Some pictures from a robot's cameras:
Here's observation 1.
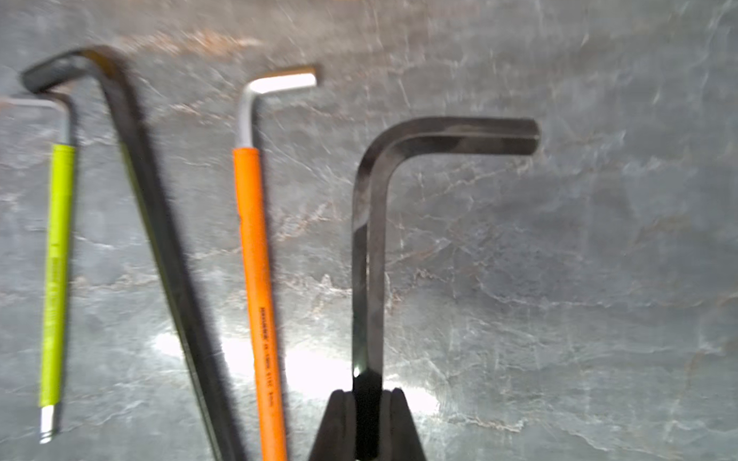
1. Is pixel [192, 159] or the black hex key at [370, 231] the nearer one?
black hex key at [370, 231]
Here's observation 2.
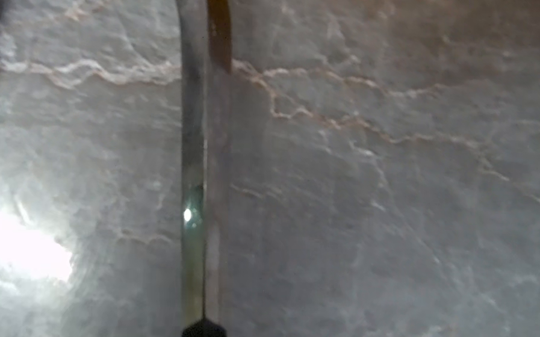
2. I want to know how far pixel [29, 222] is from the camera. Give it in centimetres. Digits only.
9
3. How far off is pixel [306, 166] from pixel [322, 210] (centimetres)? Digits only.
1
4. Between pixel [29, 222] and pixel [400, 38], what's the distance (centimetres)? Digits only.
10
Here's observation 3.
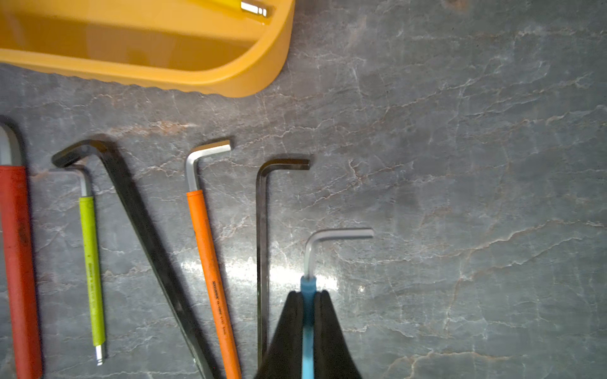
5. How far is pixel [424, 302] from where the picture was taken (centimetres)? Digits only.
18
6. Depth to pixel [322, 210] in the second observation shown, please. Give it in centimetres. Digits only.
11
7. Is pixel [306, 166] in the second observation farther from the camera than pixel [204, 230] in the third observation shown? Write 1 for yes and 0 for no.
0
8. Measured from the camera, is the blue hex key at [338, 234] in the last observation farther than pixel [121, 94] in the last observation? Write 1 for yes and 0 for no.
0
